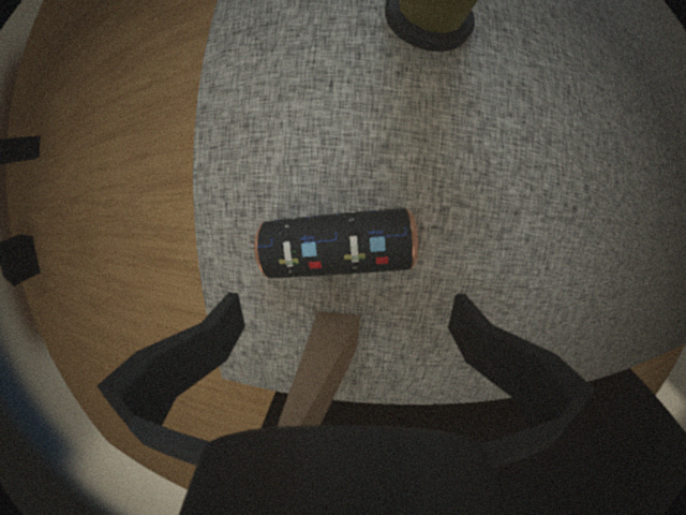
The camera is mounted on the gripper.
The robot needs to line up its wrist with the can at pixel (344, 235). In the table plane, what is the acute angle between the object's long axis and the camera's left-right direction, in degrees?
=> 6
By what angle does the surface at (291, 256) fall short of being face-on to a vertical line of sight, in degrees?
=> 2
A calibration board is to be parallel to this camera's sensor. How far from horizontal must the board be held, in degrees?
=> 18
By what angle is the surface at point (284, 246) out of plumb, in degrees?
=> 72
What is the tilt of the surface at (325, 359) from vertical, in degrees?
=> 0
